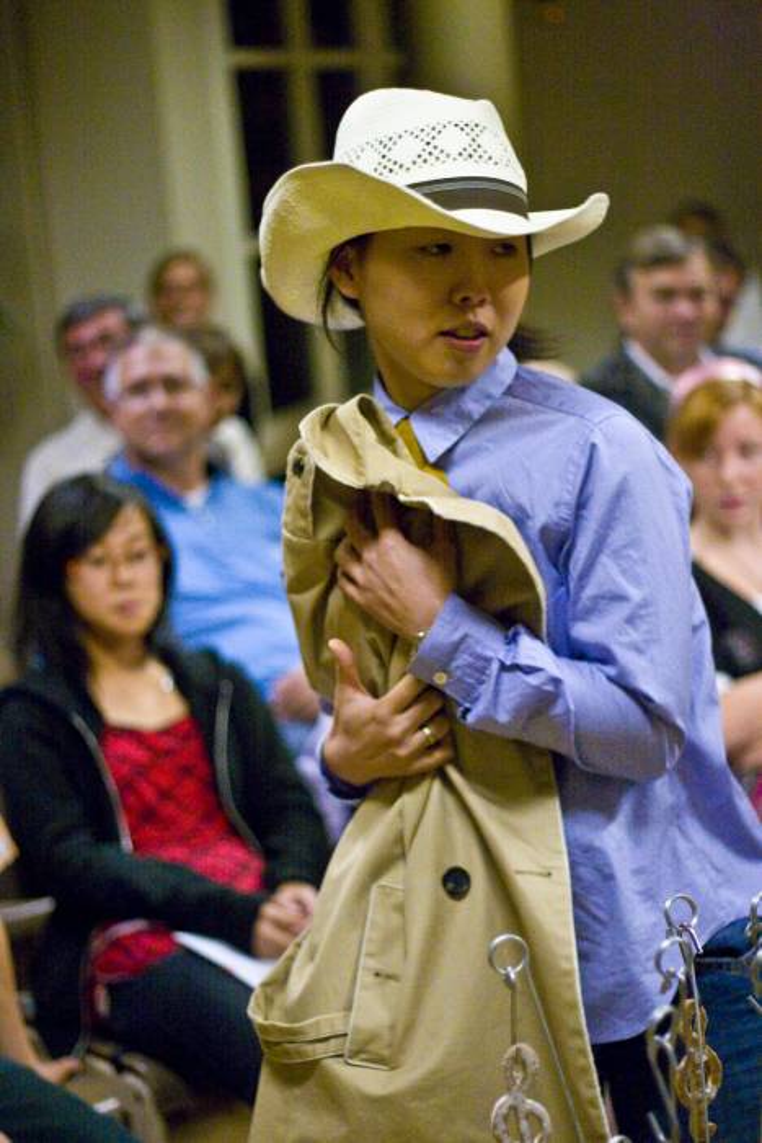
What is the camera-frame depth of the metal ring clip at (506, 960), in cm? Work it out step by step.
Edge pixels: (509, 932), (509, 988)
Actual span across the view: about 3.7 cm
Span in pixels = 988 - 932 = 56 px
Focal length: about 3570 px
Depth = focal length * actual span / span in pixels = 3570 * 3.7 / 56 = 235.9 cm
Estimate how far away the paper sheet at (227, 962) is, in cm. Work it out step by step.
Edge pixels: (174, 936), (269, 972)
Actual span across the view: about 13.4 cm
Span in pixels = sqrt((269 - 174)^2 + (972 - 936)^2) = 102 px
Depth = focal length * actual span / span in pixels = 3570 * 13.4 / 102 = 469.0 cm
